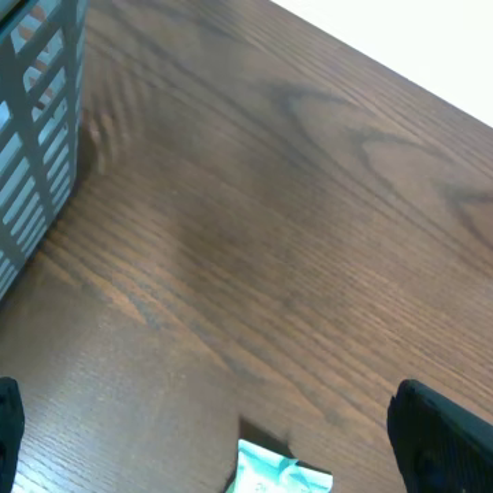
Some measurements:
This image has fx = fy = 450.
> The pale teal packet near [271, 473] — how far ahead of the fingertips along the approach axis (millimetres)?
140
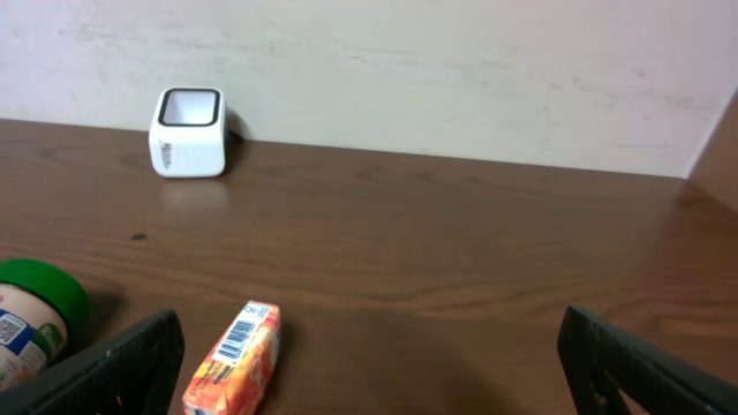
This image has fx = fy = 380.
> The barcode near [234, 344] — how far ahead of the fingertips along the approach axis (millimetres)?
89
